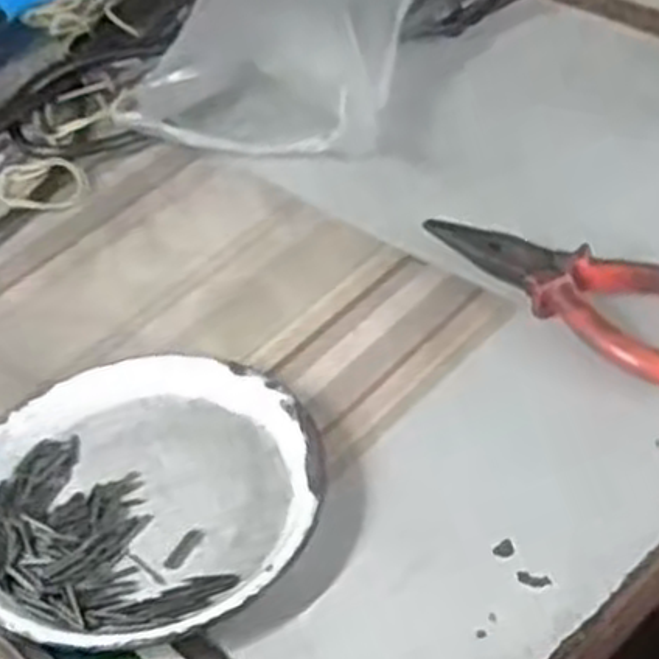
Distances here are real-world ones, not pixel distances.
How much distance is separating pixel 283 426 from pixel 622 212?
19.7 centimetres

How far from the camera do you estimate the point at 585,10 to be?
24.17 inches

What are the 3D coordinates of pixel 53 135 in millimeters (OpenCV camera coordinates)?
(-144, -99, 594)

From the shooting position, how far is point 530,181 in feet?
1.71

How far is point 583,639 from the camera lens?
0.35 m

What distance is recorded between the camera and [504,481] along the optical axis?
0.39 metres

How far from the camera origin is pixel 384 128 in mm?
553

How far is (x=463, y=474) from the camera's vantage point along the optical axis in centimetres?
39.7

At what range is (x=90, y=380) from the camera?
44.3cm

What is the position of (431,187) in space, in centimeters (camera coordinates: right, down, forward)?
(5.0, -6.7, 52.6)

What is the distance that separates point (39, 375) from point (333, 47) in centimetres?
23.1

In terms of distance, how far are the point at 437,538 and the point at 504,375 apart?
3.49 inches

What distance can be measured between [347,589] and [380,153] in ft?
0.82

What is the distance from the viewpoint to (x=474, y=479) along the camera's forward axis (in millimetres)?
394

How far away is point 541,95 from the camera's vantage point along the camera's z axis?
564 millimetres

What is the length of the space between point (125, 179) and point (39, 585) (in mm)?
250

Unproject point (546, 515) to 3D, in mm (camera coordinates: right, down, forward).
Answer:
(79, 68, 379)
